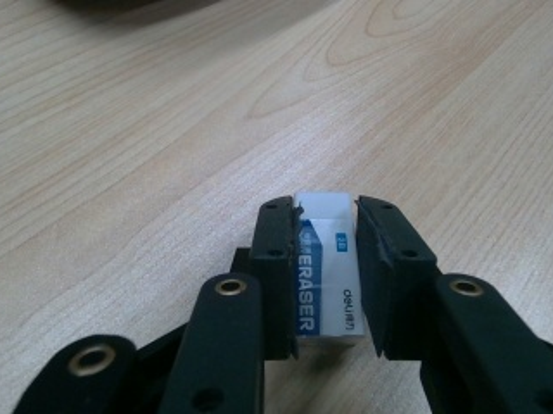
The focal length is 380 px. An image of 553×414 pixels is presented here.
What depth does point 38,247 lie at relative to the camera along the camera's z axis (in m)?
0.11

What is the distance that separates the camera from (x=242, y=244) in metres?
0.12

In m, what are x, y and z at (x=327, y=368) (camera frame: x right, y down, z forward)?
(0.013, 0.043, 0.098)

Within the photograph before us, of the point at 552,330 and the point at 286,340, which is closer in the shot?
the point at 286,340

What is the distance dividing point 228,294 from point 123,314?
51 millimetres

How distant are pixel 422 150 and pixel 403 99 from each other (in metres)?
0.03

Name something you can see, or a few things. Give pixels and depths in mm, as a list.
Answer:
- white eraser (327, 268): 89 mm

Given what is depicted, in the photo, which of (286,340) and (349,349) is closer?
(286,340)

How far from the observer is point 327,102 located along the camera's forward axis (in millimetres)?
148

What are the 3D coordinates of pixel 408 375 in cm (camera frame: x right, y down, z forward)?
(3.5, 4.5, 9.8)

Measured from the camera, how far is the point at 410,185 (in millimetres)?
129

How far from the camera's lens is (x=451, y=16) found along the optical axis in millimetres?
183

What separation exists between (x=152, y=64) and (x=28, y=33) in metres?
0.06

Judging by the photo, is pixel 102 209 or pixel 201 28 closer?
pixel 102 209

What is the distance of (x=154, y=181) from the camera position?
12.6 cm

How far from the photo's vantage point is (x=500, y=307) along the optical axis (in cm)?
6.1

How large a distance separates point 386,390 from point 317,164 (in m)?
0.07

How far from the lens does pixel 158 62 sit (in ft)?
0.51
